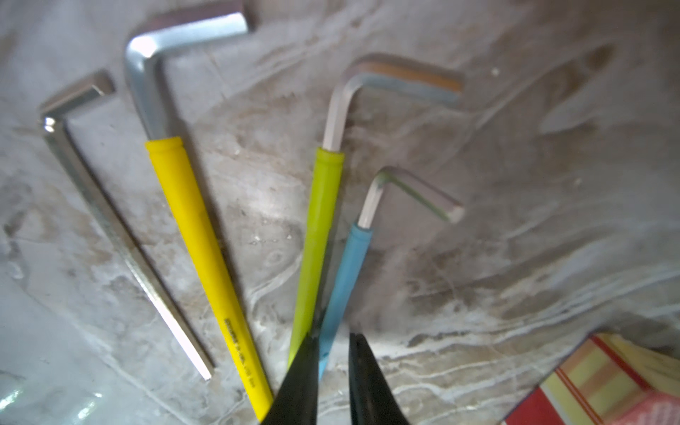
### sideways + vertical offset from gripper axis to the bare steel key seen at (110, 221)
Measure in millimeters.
Left by 79 mm, then up by 48 mm.

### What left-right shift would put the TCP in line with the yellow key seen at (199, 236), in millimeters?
Left by 45 mm.

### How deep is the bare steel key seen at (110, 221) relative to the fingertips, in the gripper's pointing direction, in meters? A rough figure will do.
0.01 m.

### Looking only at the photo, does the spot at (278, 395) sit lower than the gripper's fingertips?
Yes.

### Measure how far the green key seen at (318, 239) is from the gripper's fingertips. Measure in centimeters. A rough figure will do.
5 cm.

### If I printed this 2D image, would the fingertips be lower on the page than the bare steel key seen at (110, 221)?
Yes.

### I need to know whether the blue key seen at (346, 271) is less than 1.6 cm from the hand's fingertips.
No.

